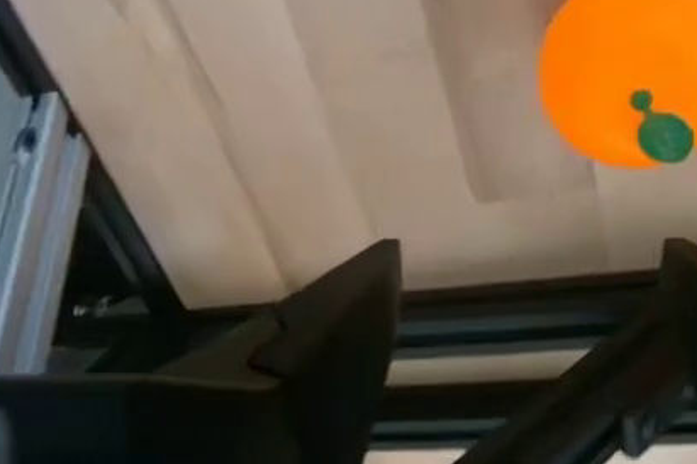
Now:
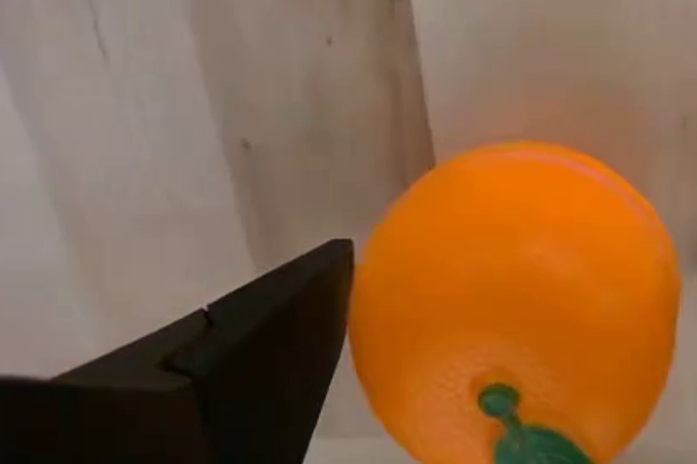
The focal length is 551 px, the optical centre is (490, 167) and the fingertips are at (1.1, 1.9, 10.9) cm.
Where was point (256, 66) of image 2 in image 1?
out of view
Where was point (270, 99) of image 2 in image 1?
out of view
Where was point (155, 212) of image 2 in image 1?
[373, 53]
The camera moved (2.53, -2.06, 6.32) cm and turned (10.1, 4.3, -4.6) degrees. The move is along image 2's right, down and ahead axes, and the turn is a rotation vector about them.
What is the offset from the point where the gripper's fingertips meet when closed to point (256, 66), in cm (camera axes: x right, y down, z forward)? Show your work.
Match in image 1: out of view, so can't triangulate
Depth ≈ 11.2 cm
Right of the camera = (x − centre x) × depth / focal length = (256 − 490) × 11.2 / 551 = -4.8 cm
Down from the camera = (y − centre y) × depth / focal length = (66 − 167) × 11.2 / 551 = -2.1 cm
From the fingertips = (right, down, depth) − fingertips = (-4.8, -2.1, 11.2) − (1.1, 1.9, 10.9) = (-5.9, -4.0, 0.3) cm
If I closed now, would that point be between the fingertips? no
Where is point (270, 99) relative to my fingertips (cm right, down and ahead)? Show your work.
Match in image 1: out of view, so can't triangulate
Depth ≈ 11.4 cm
Right of the camera = (x − centre x) × depth / focal length = (270 − 490) × 11.4 / 551 = -4.6 cm
Down from the camera = (y − centre y) × depth / focal length = (99 − 167) × 11.4 / 551 = -1.4 cm
From the fingertips = (right, down, depth) − fingertips = (-4.6, -1.4, 11.4) − (1.1, 1.9, 10.9) = (-5.7, -3.3, 0.5) cm
If I closed now, would that point be between the fingertips? no
